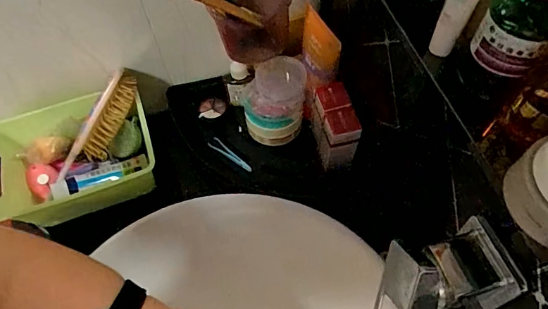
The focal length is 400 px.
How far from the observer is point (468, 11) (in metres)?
0.271

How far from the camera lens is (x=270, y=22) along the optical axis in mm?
447

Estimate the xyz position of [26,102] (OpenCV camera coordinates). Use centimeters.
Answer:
(-31.7, -6.6, 51.7)

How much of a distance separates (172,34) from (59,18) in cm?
12.4

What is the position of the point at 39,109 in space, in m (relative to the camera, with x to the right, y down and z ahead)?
(-0.297, -0.057, 0.511)

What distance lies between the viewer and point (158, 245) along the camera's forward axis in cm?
45.5

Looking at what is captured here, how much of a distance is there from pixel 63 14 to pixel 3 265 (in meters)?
0.289

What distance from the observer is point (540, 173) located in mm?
214

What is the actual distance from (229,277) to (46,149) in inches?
11.35

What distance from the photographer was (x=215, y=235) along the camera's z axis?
46.4 cm

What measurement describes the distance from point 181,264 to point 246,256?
0.248 ft

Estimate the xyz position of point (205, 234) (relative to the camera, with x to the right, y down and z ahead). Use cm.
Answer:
(-7.9, 9.2, 46.3)

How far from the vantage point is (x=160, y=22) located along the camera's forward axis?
1.571ft

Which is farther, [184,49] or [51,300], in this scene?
[184,49]

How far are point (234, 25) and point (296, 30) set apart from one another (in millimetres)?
126

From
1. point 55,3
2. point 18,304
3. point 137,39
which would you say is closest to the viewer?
point 18,304

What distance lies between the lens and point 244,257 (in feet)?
1.529

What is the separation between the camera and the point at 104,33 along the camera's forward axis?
0.479m

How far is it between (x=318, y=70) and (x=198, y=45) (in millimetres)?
158

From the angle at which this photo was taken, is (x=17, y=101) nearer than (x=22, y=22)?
No

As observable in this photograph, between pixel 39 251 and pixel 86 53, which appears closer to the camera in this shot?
pixel 39 251

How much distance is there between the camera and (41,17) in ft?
1.442

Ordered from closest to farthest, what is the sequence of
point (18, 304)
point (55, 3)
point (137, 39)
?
point (18, 304) → point (55, 3) → point (137, 39)
